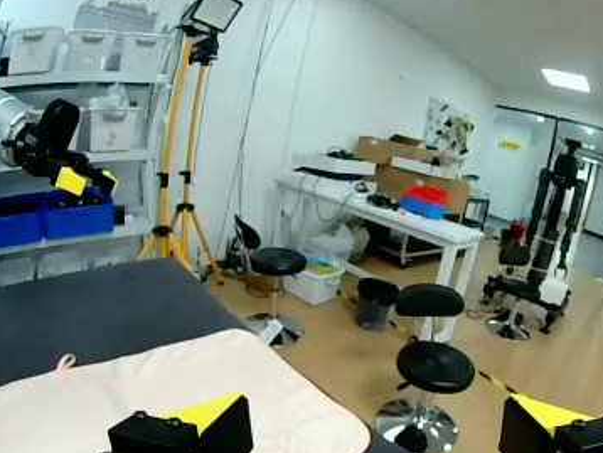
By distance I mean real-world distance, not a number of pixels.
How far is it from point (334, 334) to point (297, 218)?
1.031 m

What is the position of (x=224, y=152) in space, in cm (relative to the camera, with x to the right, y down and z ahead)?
(-52.0, -49.6, 230.6)

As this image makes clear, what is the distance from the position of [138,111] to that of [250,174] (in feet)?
3.050

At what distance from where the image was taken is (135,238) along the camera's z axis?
1965 mm

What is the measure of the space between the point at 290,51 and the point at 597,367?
9.884 ft

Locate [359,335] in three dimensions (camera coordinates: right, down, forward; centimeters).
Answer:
(31.6, 61.0, 189.8)

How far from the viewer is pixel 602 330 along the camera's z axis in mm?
2011

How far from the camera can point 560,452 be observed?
2.04 inches

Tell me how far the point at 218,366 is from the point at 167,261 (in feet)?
1.556

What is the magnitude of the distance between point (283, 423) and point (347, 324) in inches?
65.49

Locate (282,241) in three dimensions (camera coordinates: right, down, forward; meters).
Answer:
(-0.148, 0.112, 2.709)

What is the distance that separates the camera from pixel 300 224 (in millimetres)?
2684

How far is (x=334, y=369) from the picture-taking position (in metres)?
1.588

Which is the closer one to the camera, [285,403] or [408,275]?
[285,403]

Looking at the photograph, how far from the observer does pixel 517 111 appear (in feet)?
12.384

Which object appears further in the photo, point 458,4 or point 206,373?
point 458,4

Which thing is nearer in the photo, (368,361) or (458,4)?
(368,361)

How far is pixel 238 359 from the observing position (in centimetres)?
53.8

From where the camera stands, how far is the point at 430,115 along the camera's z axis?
3.338 m

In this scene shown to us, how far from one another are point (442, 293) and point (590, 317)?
2.239 m

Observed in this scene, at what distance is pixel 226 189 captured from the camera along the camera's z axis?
2390 mm

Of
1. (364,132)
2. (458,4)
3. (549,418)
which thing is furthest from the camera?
(364,132)

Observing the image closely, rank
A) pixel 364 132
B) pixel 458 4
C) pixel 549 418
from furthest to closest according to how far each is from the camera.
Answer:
1. pixel 364 132
2. pixel 458 4
3. pixel 549 418
